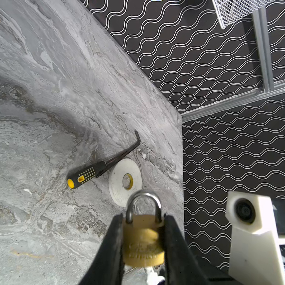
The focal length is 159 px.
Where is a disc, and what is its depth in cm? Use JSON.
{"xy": [118, 182], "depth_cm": 41.1}
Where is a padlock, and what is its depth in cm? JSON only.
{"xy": [143, 244], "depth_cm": 7.3}
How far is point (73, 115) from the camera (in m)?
0.360
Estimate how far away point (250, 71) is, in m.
0.645
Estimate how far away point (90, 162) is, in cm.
36.9
